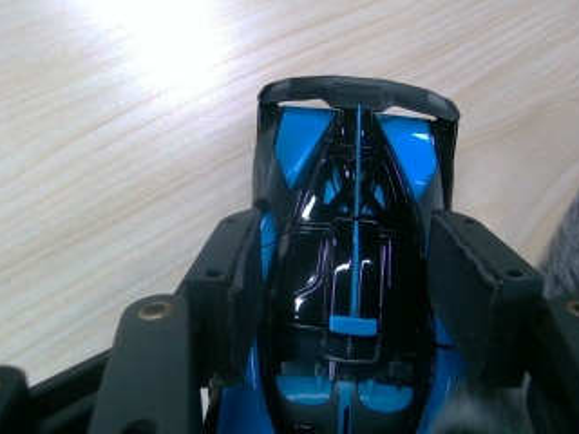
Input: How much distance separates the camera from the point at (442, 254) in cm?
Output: 8.5 centimetres
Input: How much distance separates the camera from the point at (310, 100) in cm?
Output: 12.5 centimetres
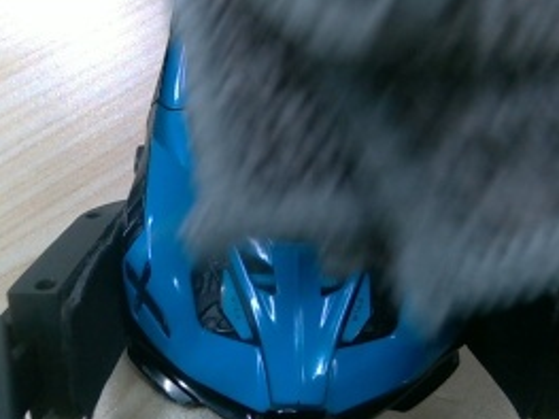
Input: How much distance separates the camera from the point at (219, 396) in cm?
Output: 7.0 centimetres
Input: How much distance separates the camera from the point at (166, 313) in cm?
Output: 7.2 centimetres
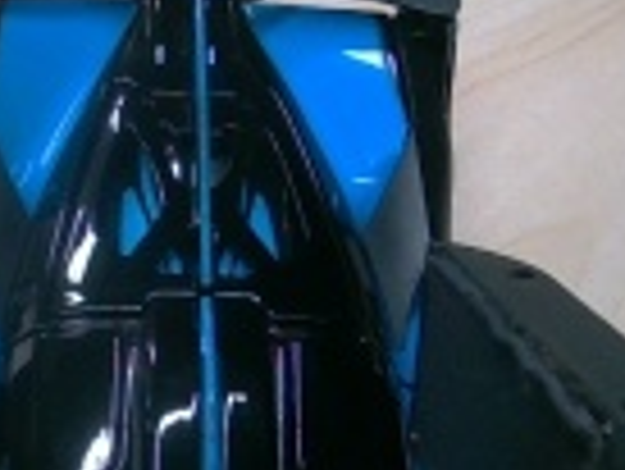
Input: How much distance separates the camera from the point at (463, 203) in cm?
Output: 16.2 centimetres
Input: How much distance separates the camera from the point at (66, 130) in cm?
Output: 10.3 centimetres
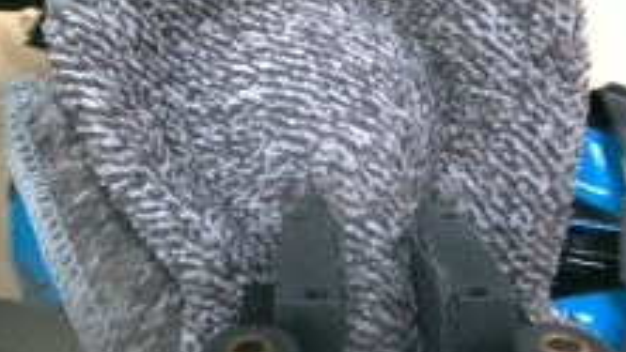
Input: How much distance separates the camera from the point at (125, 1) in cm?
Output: 9.3 centimetres
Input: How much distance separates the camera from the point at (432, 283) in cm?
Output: 7.8 centimetres
